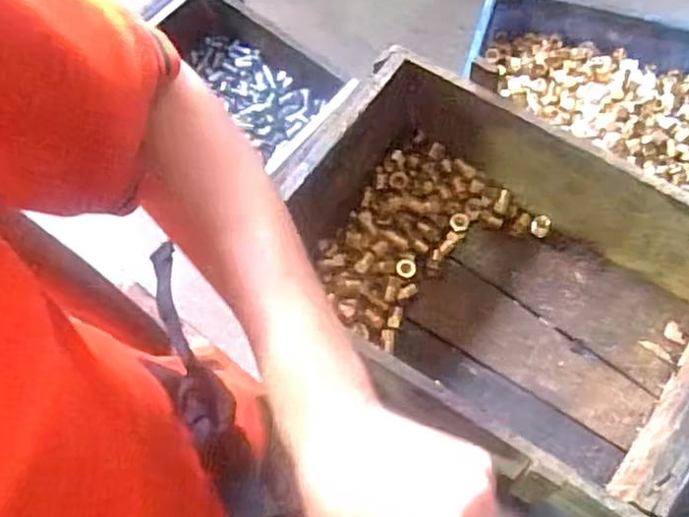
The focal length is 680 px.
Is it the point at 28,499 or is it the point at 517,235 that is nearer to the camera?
the point at 28,499

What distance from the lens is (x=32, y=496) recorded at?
0.828ft

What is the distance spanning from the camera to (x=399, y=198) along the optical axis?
24.39 inches

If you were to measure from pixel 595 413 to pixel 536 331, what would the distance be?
87mm

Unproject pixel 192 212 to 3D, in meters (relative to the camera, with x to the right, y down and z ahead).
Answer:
(-0.070, -0.022, 0.332)

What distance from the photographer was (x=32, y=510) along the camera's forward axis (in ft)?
0.826

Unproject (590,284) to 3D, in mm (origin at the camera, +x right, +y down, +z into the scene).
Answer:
(229, 24, 605)

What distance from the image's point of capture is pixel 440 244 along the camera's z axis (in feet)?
2.043

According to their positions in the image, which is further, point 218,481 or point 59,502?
point 218,481

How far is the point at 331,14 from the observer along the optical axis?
1.281 meters

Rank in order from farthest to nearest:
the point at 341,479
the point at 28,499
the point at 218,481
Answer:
the point at 218,481, the point at 341,479, the point at 28,499

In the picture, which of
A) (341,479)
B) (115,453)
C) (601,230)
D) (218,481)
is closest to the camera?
(341,479)

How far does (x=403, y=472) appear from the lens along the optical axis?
0.296m

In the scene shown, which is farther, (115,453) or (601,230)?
(601,230)

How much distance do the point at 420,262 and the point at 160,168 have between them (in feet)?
1.073

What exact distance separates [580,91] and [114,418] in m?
0.901

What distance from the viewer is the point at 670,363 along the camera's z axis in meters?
0.566

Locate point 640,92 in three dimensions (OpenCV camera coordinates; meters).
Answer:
(0.469, -0.264, 1.017)

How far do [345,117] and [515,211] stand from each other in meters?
0.193

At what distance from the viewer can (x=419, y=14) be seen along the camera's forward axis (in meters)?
1.229

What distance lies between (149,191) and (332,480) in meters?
0.161

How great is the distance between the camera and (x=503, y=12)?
3.583 feet

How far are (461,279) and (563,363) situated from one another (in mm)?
119
